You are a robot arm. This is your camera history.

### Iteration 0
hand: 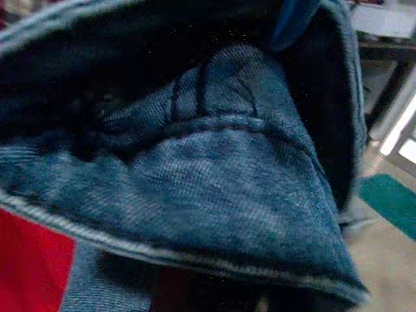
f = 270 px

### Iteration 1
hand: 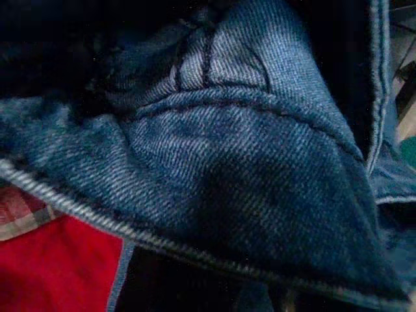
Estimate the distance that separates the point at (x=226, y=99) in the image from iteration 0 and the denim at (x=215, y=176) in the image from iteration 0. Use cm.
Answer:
Taking depth into account, the point at (x=226, y=99) in the image from iteration 0 and the denim at (x=215, y=176) in the image from iteration 0 are 2.0 cm apart.
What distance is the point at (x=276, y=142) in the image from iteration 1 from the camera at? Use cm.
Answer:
Seen from the camera, the point at (x=276, y=142) in the image from iteration 1 lies at a depth of 5.5 cm.
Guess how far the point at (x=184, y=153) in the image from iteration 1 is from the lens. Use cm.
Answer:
The estimated depth of the point at (x=184, y=153) in the image from iteration 1 from the camera is 6.0 cm.
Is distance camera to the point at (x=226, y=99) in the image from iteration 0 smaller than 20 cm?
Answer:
Yes.
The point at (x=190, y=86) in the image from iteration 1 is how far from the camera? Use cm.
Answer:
The point at (x=190, y=86) in the image from iteration 1 sits 6.4 cm from the camera.
